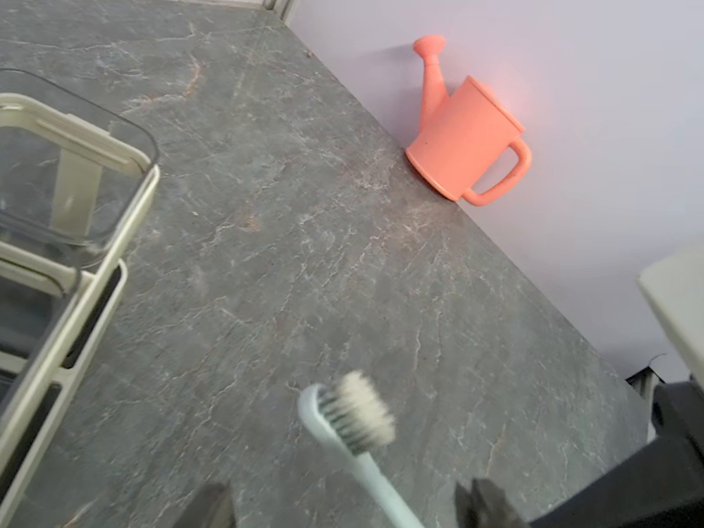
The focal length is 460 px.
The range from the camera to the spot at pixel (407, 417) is 0.352 m.
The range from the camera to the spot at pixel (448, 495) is 0.330 m.
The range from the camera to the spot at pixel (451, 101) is 0.569 m.
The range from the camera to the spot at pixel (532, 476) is 0.385 m.
